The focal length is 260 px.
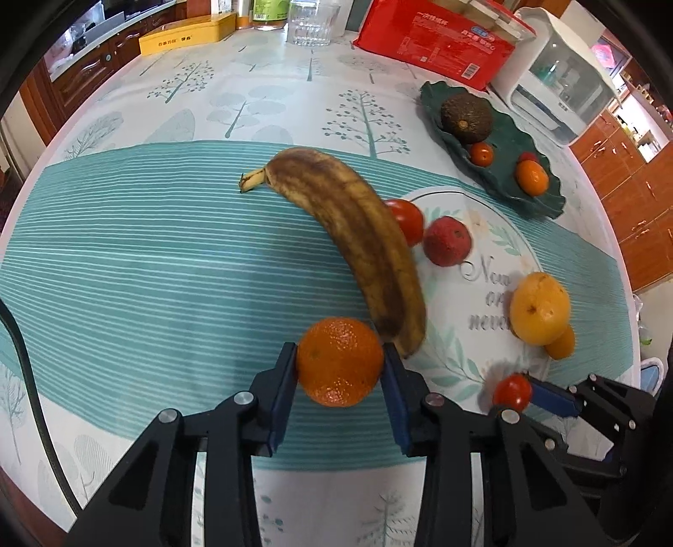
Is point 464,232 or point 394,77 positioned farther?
point 394,77

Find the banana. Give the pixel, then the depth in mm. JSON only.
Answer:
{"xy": [348, 235], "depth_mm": 127}

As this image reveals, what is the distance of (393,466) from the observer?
12.4cm

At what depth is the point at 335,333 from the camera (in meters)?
0.103

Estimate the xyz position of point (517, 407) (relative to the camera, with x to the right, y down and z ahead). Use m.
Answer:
(0.115, 0.077, 0.120)

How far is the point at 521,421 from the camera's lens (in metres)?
0.059

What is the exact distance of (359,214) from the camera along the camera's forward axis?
0.122 metres

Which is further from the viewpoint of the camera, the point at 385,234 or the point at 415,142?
the point at 415,142

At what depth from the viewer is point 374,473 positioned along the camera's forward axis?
0.396 ft

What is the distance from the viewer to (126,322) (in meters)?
0.120

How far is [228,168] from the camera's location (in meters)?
0.169

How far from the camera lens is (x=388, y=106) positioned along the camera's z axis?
24.1cm

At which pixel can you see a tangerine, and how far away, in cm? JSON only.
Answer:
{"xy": [340, 360], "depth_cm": 9.8}

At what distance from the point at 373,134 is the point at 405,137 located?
3.6 centimetres

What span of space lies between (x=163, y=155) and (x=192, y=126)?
42mm

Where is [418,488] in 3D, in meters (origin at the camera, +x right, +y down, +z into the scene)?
(0.053, 0.129, 0.121)

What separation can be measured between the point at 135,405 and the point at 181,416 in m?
0.080

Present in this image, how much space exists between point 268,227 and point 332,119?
0.137 m

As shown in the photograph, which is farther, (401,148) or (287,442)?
(401,148)
